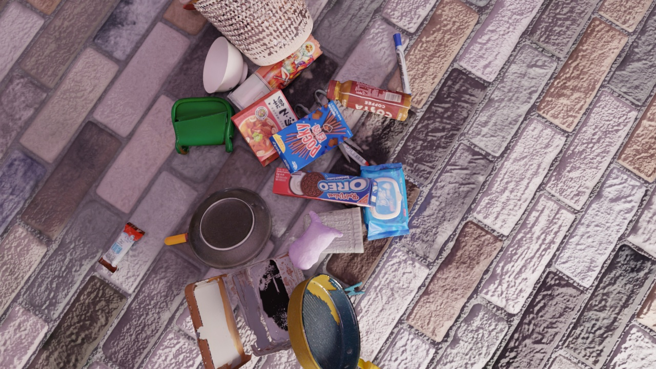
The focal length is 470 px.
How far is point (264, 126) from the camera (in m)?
0.939
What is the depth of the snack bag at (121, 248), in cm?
98.2
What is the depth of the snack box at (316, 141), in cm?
94.9
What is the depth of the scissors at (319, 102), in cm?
99.7
